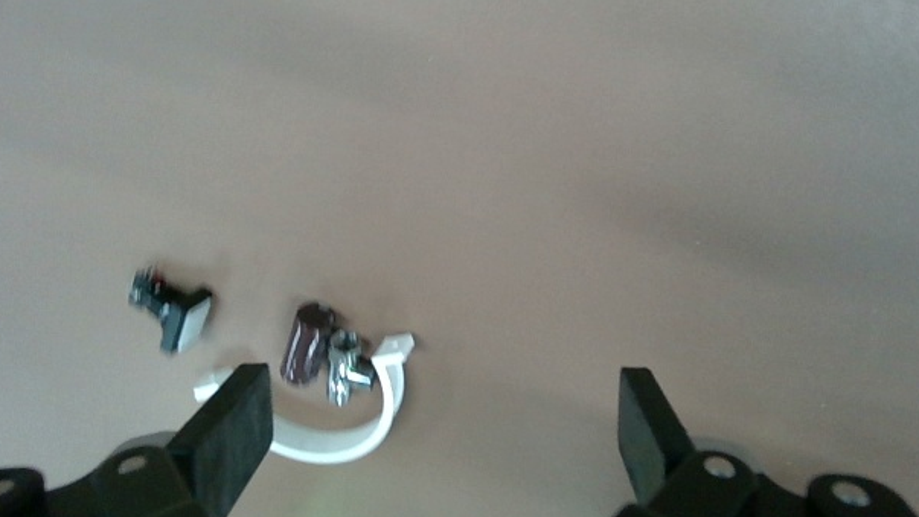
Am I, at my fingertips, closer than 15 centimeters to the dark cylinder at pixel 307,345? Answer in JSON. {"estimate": false}
